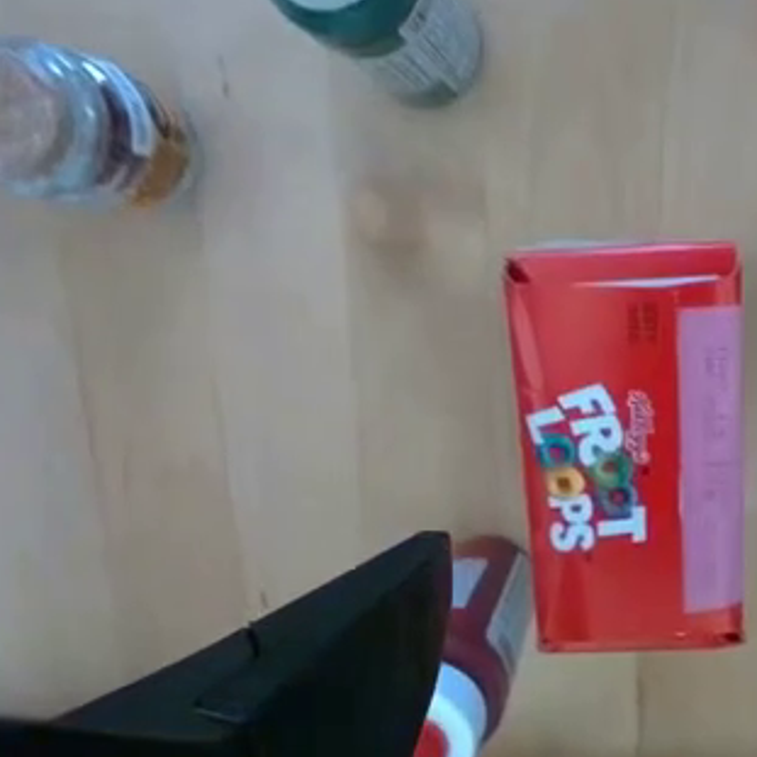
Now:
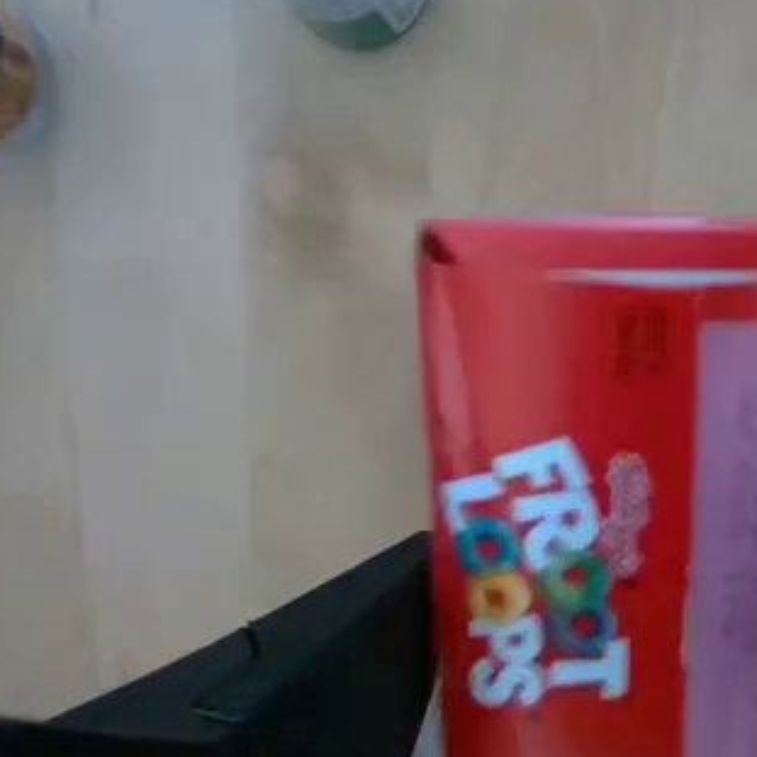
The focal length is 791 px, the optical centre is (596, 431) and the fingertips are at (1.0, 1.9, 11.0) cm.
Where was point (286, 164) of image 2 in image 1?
[379, 202]
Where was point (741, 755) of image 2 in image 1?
[723, 580]
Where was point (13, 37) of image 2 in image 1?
[175, 122]
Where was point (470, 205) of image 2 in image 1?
[519, 222]
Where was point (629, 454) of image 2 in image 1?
[637, 392]
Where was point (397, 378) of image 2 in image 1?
[471, 359]
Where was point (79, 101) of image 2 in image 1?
[219, 162]
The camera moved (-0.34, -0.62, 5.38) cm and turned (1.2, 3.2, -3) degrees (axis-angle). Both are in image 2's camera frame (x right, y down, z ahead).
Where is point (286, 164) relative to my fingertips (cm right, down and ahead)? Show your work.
Match in image 1: (379, 202)
Lens distortion: small
Without the rotation = (379, 202) rotated by (-1.2, -3.2, 3) degrees = (344, 204)
Disparity in x = 344 - 286 = 58 px
Pixels from centre = 344 - 596 = -252 px
Depth = (focal length × move right - pixels from centre × move ahead) / disparity = (791 × (-0.34) - (-252) × 5.38) / 58 = (-268.94 - (-1355.76)) / 58 = 1086.82 / 58 = 18.7 cm
Right of the camera = (x - centre x) × depth / focal length = (286 - 596) × 18.7 / 791 = -7.3 cm
Down from the camera = (y - centre y) × depth / focal length = (164 - 431) × 18.7 / 791 = -6.3 cm
From the fingertips = (right, down, depth) - fingertips = (-7.3, -6.3, 18.7) - (1.0, 1.9, 11.0) = (-8.3, -8.2, 7.7) cm
Would the fingertips close on that exact spot? no
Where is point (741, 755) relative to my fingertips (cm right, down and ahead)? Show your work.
Match in image 1: (723, 580)
Lens distortion: small
Without the rotation = (723, 580) rotated by (-1.2, -3.2, 3) degrees = (670, 601)
Disparity in y = 601 - 755 = -154 px
Pixels from centre = 601 - 431 = 170 px
Depth = (focal length × move down - pixels from centre × move ahead) / disparity = (791 × (-0.62) - 170 × 5.38) / (-154) = (-490.42 - 914.6) / (-154) = -1405.02 / (-154) = 9.1 cm
Right of the camera = (x - centre x) × depth / focal length = (741 - 596) × 9.1 / 791 = 1.7 cm
Down from the camera = (y - centre y) × depth / focal length = (755 - 431) × 9.1 / 791 = 3.7 cm
From the fingertips = (right, down, depth) - fingertips = (1.7, 3.7, 9.1) - (1.0, 1.9, 11.0) = (0.7, 1.8, -1.9) cm
Would the fingertips close on that exact spot? maybe
